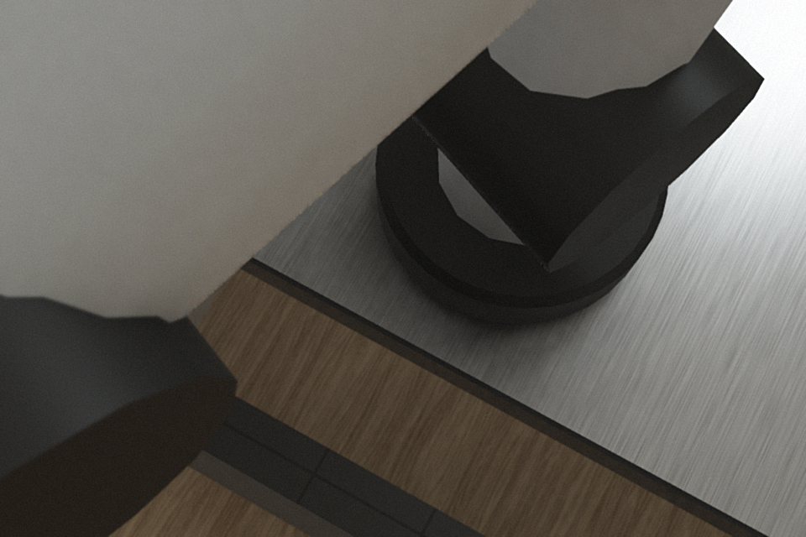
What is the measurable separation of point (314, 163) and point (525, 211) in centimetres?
16.2

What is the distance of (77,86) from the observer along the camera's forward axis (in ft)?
0.579

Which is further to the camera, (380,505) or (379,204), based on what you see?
(379,204)

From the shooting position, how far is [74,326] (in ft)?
0.616

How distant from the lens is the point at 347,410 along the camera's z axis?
45.01 inches

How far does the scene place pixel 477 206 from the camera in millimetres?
425

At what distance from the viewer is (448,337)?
47.0cm

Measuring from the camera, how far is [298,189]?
19.9 centimetres

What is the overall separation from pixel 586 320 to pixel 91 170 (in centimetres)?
32.3

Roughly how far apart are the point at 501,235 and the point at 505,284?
20mm

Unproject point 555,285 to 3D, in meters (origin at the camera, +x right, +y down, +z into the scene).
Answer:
(0.062, 0.007, 0.441)

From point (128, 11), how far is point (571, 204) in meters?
0.186

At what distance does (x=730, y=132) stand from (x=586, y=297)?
119 millimetres

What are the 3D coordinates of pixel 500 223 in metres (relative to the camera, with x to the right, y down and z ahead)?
(0.039, -0.018, 0.427)

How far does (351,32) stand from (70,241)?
0.194 feet

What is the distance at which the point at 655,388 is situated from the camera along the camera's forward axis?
46.5 cm

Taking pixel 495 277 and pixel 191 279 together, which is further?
pixel 495 277

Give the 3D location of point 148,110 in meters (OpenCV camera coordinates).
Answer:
(-0.042, -0.026, 0.178)

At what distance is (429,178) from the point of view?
1.487 feet

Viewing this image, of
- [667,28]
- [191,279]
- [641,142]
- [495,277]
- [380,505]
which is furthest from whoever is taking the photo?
[495,277]

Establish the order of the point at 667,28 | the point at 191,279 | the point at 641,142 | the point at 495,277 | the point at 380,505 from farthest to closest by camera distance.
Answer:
the point at 495,277 > the point at 380,505 > the point at 641,142 > the point at 667,28 > the point at 191,279

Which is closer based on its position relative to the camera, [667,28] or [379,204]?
[667,28]

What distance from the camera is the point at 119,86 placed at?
0.177 meters
